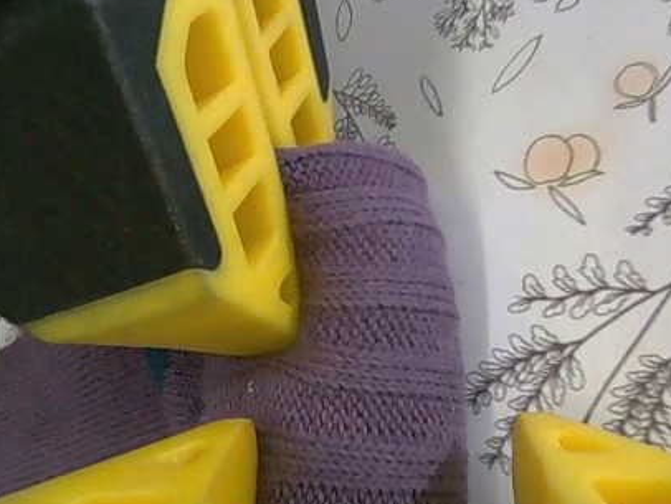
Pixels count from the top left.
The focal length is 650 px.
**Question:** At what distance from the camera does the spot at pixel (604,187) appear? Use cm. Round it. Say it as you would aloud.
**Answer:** eleven centimetres

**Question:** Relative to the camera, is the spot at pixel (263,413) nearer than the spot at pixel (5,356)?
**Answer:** yes

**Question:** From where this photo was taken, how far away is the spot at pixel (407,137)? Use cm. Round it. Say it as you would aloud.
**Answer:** thirteen centimetres

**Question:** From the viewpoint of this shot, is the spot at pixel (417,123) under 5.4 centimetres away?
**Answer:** no

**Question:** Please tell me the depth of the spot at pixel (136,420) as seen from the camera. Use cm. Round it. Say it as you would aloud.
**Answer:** fourteen centimetres

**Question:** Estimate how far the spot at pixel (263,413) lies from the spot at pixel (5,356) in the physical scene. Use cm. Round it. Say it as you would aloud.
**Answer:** eleven centimetres

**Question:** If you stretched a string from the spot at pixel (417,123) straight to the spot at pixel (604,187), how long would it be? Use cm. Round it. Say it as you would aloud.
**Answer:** four centimetres

